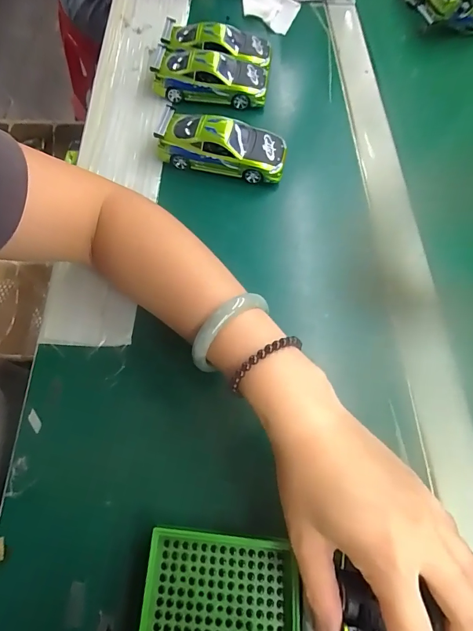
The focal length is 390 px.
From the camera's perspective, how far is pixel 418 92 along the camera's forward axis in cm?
84.7

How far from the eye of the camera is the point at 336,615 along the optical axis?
21.6 centimetres

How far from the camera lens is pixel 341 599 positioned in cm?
22.1

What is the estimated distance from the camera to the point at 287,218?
60.1 cm

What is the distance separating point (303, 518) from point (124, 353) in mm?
176

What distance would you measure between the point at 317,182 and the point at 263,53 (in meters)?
0.177

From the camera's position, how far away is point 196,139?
36.4 cm

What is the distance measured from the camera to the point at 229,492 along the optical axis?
28.3cm

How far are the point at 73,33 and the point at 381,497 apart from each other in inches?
52.06

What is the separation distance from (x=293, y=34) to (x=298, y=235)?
0.885 feet

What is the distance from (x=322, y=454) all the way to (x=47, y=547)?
19.4 cm

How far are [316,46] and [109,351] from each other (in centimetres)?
45.7

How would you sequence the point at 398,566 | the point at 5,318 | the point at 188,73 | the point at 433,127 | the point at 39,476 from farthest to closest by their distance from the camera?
the point at 433,127, the point at 5,318, the point at 188,73, the point at 39,476, the point at 398,566

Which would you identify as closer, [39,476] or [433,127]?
[39,476]

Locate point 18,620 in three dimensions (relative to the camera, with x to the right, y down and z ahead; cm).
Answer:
(-13.4, 18.4, 23.4)

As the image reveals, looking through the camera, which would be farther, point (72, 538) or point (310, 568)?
point (72, 538)

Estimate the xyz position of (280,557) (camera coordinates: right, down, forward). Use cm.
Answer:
(2.6, 15.1, 25.6)

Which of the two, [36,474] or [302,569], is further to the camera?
[36,474]

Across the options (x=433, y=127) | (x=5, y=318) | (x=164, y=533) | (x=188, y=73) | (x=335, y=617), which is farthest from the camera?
(x=433, y=127)

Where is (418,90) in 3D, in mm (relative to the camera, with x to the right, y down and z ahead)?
(386, -488, 842)

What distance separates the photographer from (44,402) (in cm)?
29.0

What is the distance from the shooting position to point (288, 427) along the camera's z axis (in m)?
0.223

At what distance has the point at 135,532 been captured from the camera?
10.48 inches
